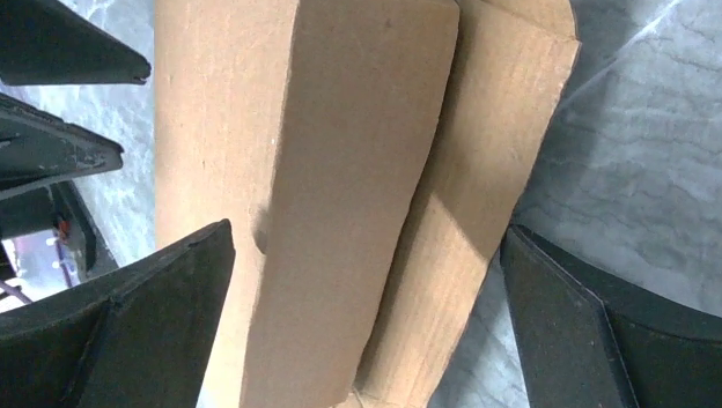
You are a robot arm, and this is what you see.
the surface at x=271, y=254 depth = 152mm.
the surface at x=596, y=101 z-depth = 125mm.
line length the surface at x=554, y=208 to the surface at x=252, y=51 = 95mm.
